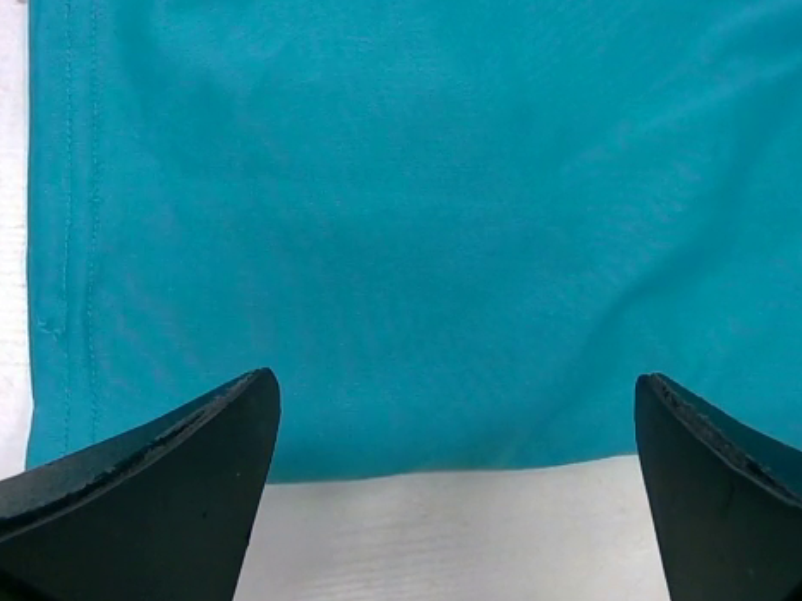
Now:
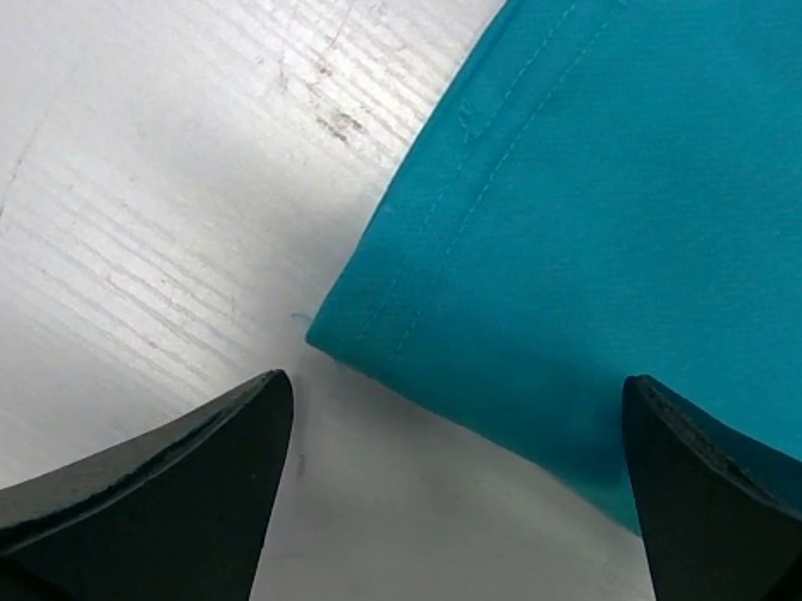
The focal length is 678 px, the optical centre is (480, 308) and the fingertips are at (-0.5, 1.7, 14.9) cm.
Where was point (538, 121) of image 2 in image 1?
[95, 298]
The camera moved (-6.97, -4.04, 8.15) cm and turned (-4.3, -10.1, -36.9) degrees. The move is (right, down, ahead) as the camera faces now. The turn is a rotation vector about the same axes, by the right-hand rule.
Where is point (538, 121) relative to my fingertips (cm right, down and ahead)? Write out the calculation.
Same point in image 1: (95, 298)
Lens distortion: small
Without the rotation = (95, 298) rotated by (4.3, 10.1, 36.9) degrees = (320, 72)
Disparity in x = 320 - 538 = -218 px
Pixels from centre = 320 - 480 = -160 px
Depth = (focal length × move right - pixels from centre × move ahead) / disparity = (678 × (-6.97) - (-160) × 8.15) / (-218) = (-4725.66 - (-1304)) / (-218) = -3421.66 / (-218) = 15.7 cm
Right of the camera = (x - centre x) × depth / focal length = (538 - 480) × 15.7 / 678 = 1.3 cm
Down from the camera = (y - centre y) × depth / focal length = (121 - 308) × 15.7 / 678 = -4.3 cm
Offset = (right, down, depth) - fingertips = (1.3, -4.3, 15.7) - (-0.5, 1.7, 14.9) = (1.8, -6.0, 0.8) cm
Would closing now pinch that exact spot? no
